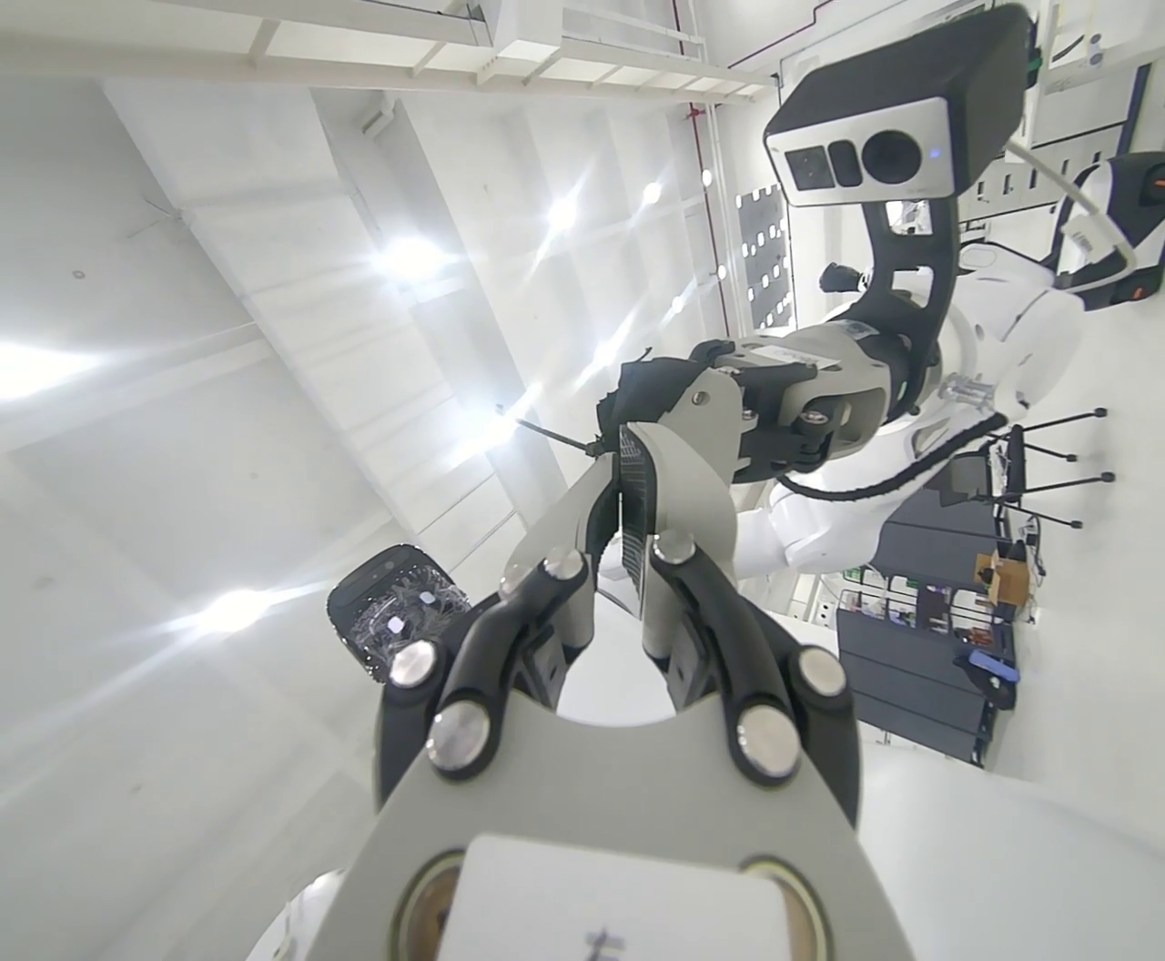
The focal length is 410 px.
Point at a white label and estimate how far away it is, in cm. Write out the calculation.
Location: (528, 899)
Opposite edges: (455, 898), (782, 898)
Span in the image = 782 - 455 = 327 px
Physical span: about 3.4 cm
Distance from the camera = focal length * physical span / span in the image = 410 * 3.4 / 327 = 4.3 cm
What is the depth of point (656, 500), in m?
0.099
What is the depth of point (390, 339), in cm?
381.4
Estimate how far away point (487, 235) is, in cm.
432.7
